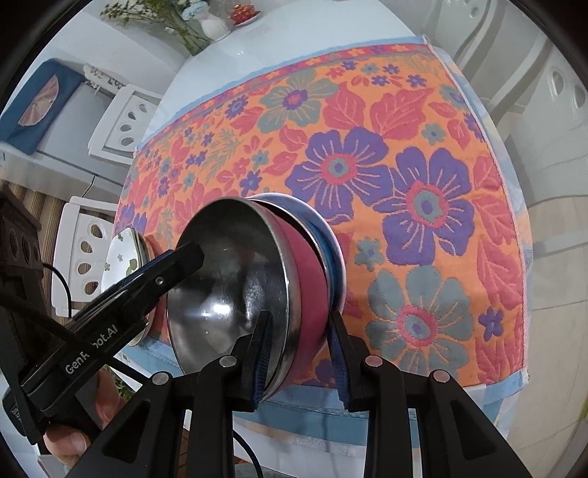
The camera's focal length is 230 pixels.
Operator: depth check: the red bowl near (x=312, y=279) beyond the blue bowl near (x=332, y=254)? Return a boolean.
Robot: false
Operator: depth check: point (x=179, y=395) beyond point (x=310, y=277)? Return a boolean.
Robot: false
Operator: depth check: point (x=156, y=116) beyond point (x=222, y=141)? Return a boolean.
Robot: true
Operator: depth check: point (x=200, y=254) beyond point (x=220, y=305)? Return a boolean.
Robot: false
Operator: At what distance from the camera does point (x=400, y=381) appear in metres? Reply in plain English.
Robot: Roughly 0.061 m.
Operator: Let me check the distance from the red bowl near (x=312, y=279) to the blue bowl near (x=332, y=254). Use metres. Reply in plain English.
Robot: I'd say 0.038 m.
Operator: I want to know how far point (x=156, y=116) is from point (x=200, y=254). Use metres. Reply in plain English.
Robot: roughly 0.715 m
Operator: From point (x=220, y=305), how far is point (x=400, y=381) in metres? Reply in plain English.
Robot: I get 0.129 m.
